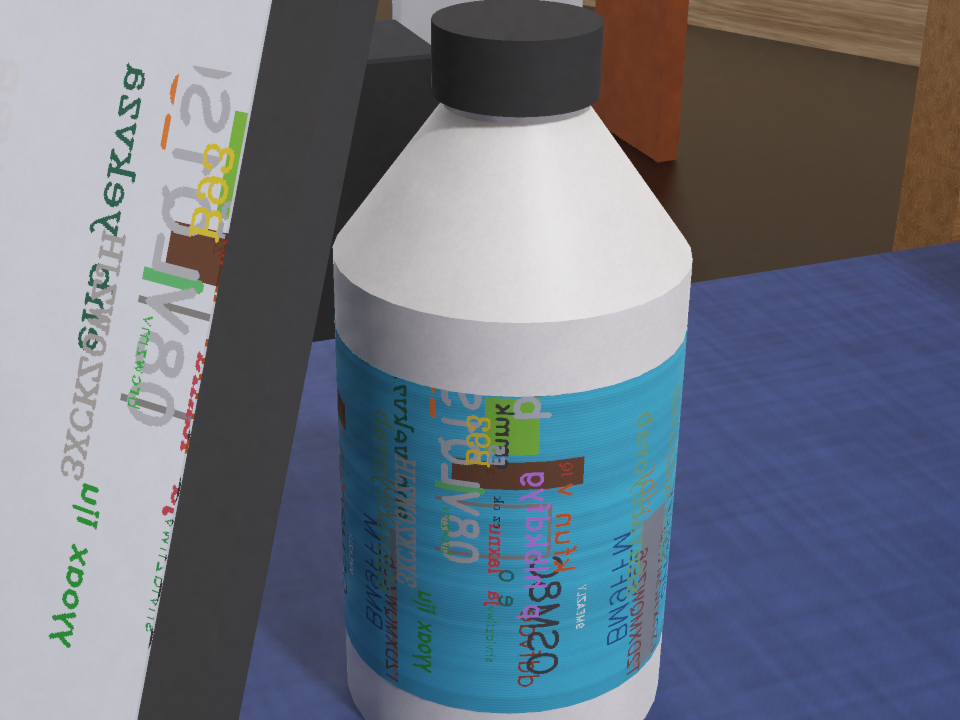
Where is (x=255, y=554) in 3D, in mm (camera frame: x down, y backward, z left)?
(23, -178, 27)

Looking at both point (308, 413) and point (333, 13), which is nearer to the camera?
point (333, 13)

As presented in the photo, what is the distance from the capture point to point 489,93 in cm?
25.1

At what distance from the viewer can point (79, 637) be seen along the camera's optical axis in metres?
0.18

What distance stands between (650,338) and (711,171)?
2933 mm

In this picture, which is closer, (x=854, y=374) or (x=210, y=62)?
(x=210, y=62)

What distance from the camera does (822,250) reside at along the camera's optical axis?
2748mm

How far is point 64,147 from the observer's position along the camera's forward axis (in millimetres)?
184

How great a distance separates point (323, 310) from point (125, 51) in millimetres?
1589

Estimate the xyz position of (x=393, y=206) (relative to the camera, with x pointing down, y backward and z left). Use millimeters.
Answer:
(-27, -263, 15)

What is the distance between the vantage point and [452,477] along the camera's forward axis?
264 mm

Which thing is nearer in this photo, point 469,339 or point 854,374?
point 469,339

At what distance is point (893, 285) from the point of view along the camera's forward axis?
20.06 inches

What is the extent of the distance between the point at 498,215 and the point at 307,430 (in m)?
0.17

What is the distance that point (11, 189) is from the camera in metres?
0.19

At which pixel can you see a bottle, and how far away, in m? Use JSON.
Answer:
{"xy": [509, 391], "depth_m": 0.255}

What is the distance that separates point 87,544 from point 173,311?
0.102 feet

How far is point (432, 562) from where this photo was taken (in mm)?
274
